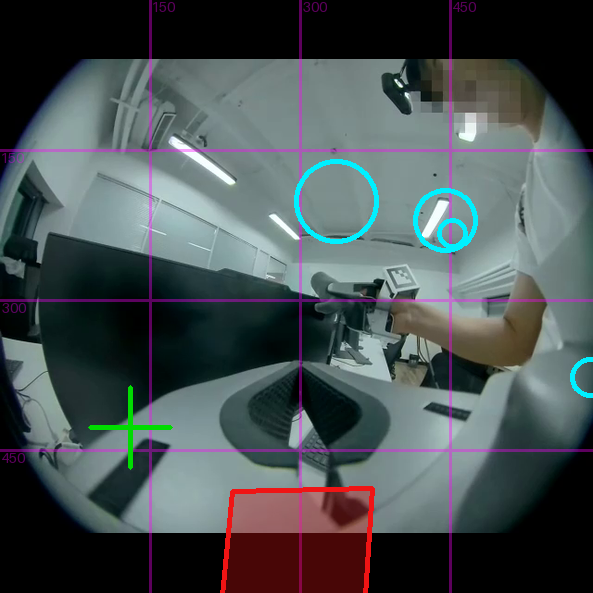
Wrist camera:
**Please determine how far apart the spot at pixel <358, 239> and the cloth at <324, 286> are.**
4.51 metres

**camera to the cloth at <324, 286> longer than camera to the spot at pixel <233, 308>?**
yes

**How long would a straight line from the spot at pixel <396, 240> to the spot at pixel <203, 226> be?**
4.90 metres

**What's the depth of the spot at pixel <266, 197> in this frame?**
3.14 metres

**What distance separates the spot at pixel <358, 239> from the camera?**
4.06 metres

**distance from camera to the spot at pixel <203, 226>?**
2.16 metres

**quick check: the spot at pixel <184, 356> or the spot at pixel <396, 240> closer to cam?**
the spot at pixel <184, 356>

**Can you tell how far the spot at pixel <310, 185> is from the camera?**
2.52 metres

